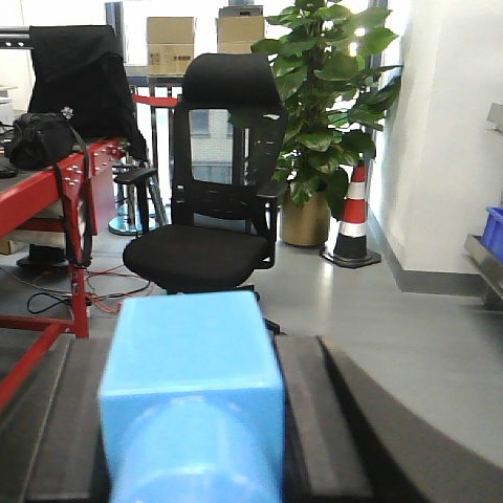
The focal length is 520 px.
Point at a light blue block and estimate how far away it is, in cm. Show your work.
Position in the image: (192, 388)
Edge pixels: (100, 396), (284, 396)
Span in the image = 284 - 100 = 184 px
Actual span ≈ 2.9 cm
Distance = focal length * actual span / span in the image = 520 * 2.9 / 184 = 8.2 cm
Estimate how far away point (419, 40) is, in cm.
220.2
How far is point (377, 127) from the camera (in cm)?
250.2
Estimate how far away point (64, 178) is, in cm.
165.9
